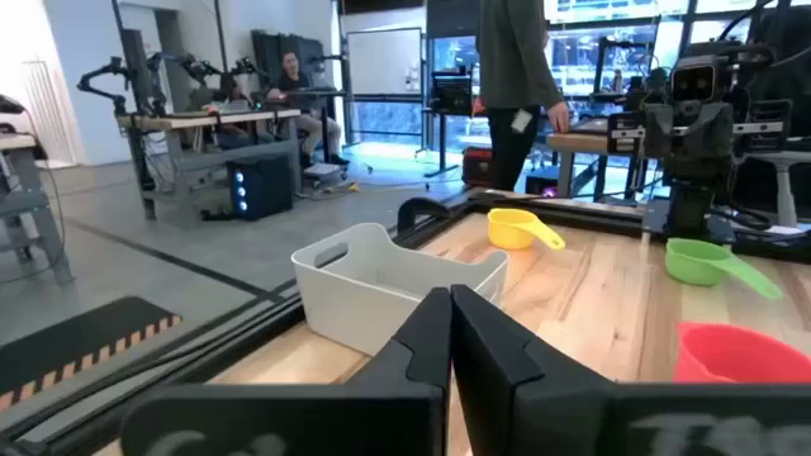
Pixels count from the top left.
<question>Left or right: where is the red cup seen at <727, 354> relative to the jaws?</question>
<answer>right</answer>
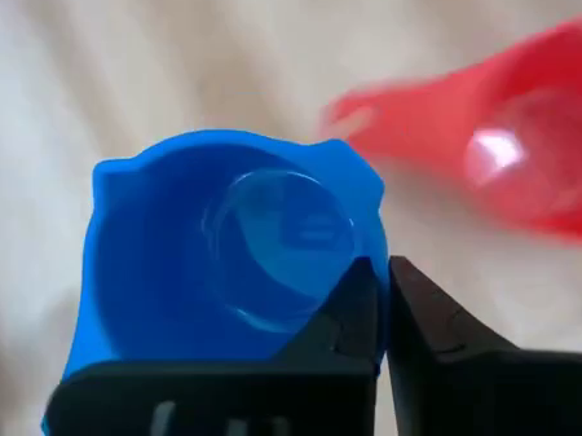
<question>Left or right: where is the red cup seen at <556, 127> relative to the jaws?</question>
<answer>right</answer>
